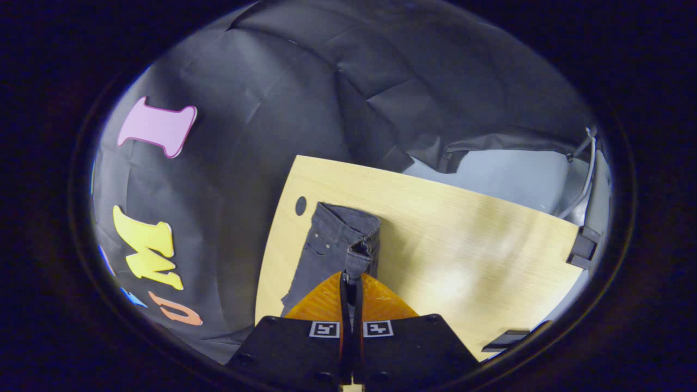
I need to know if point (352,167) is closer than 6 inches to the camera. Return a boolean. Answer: false
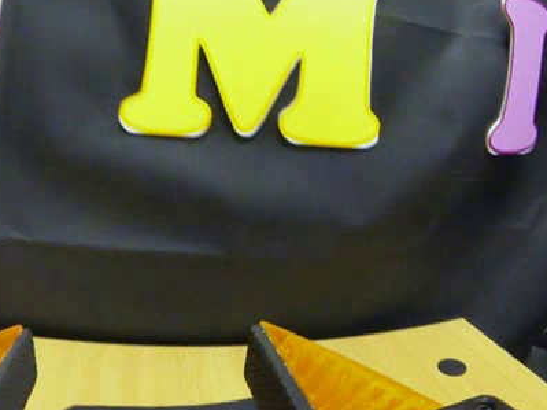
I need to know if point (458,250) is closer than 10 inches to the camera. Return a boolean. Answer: false
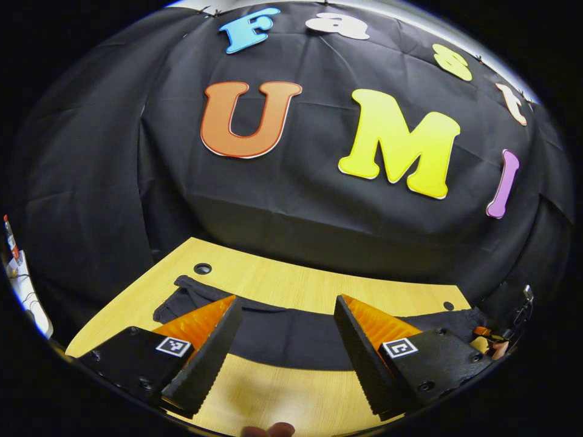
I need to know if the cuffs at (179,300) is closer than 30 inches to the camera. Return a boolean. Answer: true
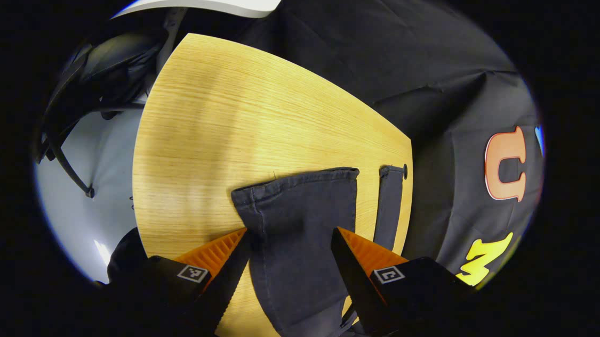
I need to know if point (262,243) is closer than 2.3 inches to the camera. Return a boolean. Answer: false
